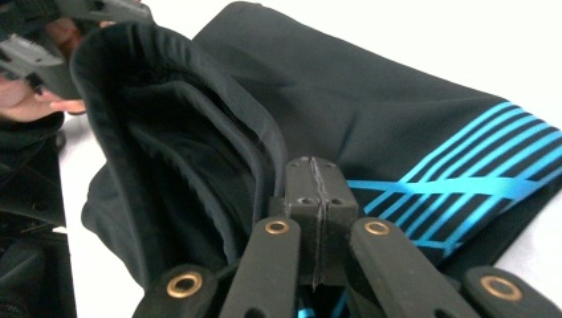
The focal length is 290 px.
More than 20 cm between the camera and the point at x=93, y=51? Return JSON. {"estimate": false}
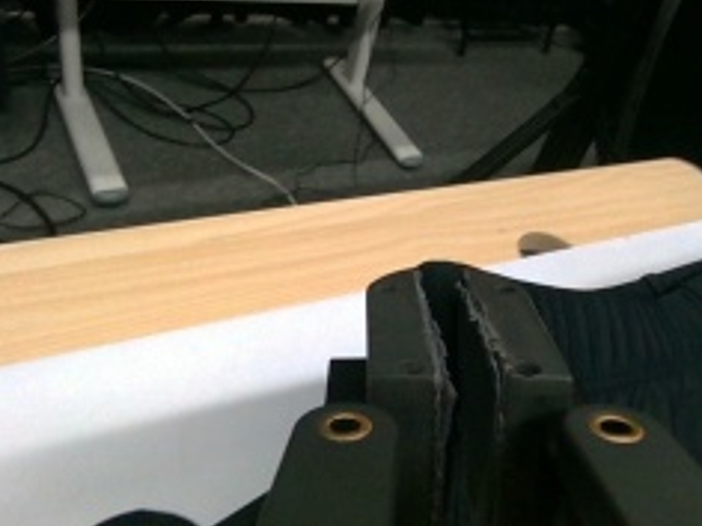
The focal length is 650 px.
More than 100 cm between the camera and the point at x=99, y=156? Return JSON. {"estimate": true}
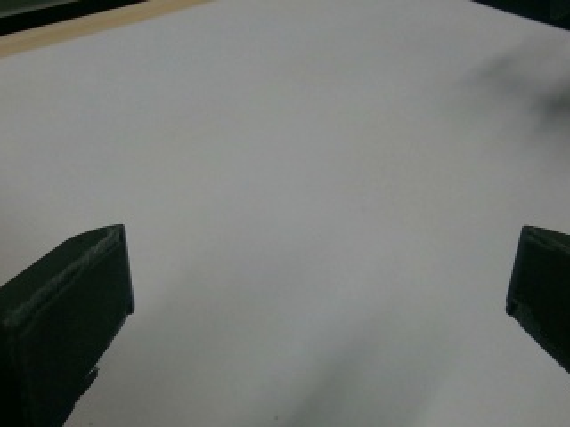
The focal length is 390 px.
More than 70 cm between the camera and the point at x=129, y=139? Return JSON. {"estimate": false}
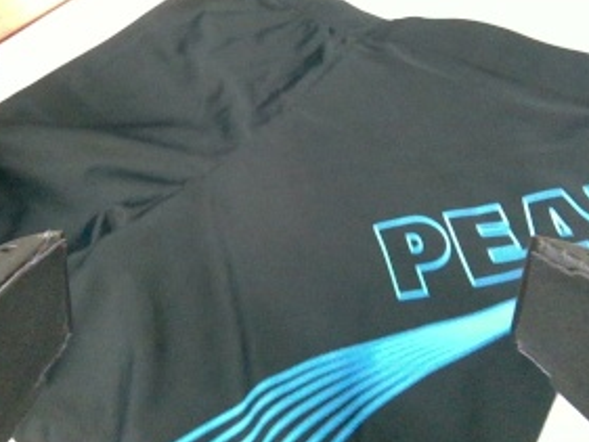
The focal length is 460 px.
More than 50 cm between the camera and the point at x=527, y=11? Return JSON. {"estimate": false}
